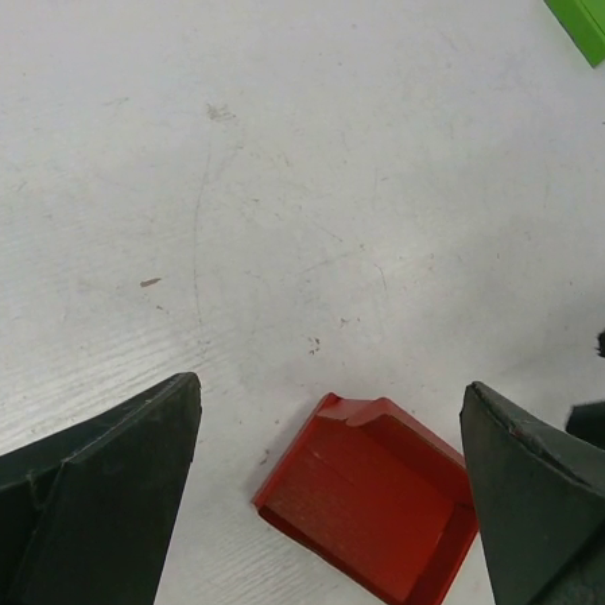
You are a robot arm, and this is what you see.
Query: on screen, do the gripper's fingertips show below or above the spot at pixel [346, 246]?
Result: The gripper's fingertips appear below the spot at pixel [346, 246] in the 2D image.
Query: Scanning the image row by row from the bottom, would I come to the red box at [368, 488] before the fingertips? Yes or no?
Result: Yes.
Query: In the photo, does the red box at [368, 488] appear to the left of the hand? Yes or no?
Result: No
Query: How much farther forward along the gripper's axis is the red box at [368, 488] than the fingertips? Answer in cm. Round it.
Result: 6 cm more.
